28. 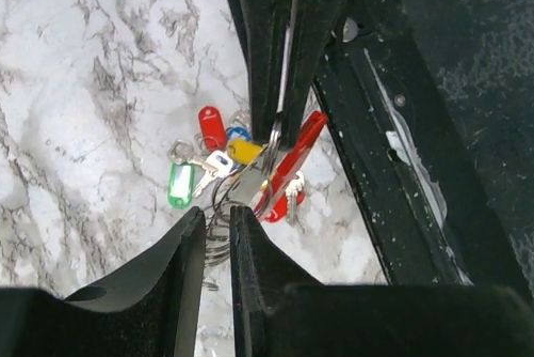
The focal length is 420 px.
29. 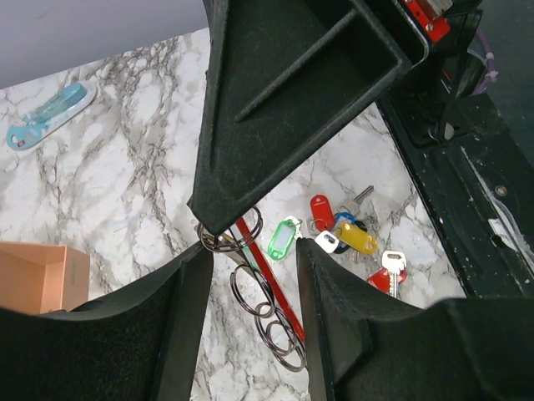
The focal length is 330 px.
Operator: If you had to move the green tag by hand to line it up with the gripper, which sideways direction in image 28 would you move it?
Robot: right
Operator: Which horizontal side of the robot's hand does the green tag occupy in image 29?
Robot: right
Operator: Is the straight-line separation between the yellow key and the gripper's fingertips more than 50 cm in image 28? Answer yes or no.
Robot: no
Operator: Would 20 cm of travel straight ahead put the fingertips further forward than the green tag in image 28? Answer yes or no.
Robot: yes
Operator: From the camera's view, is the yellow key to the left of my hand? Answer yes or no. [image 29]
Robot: no
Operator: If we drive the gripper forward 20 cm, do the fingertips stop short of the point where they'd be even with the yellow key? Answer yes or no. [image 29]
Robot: no
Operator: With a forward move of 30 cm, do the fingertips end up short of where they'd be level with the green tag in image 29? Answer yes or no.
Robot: no
